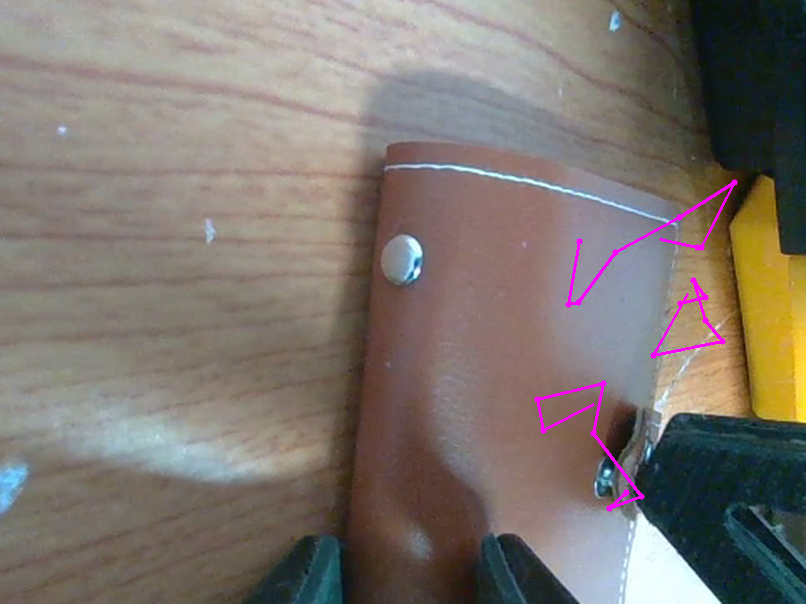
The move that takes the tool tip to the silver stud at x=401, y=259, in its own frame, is 0.0 inches to the left, 1.8 inches up and 0.3 inches forward.
